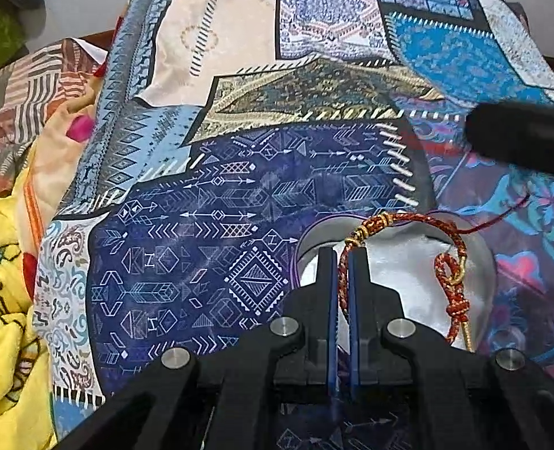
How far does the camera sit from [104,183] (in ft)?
0.832

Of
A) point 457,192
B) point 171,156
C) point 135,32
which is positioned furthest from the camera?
point 135,32

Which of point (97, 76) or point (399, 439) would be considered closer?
point (399, 439)

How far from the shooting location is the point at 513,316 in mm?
166

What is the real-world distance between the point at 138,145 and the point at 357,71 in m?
0.233

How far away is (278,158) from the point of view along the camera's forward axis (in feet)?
0.712

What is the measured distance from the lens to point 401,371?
0.070 m

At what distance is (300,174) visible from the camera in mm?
210

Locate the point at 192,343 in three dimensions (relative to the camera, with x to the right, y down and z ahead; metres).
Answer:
(-0.044, 0.060, 0.166)

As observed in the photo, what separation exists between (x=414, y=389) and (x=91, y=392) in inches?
7.90

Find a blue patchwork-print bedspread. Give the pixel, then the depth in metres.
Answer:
[241,201], 0.206 metres

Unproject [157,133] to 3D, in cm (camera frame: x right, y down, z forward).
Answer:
(-10.4, -7.4, 28.0)

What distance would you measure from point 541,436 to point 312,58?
1.357 ft

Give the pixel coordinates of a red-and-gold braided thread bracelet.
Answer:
(389, 253)

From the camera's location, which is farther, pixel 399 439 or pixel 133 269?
pixel 133 269

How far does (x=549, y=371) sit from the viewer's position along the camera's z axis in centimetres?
14.4

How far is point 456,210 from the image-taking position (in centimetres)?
19.5

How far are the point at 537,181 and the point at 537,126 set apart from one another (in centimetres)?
17.9

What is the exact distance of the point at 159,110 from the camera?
1.013 ft
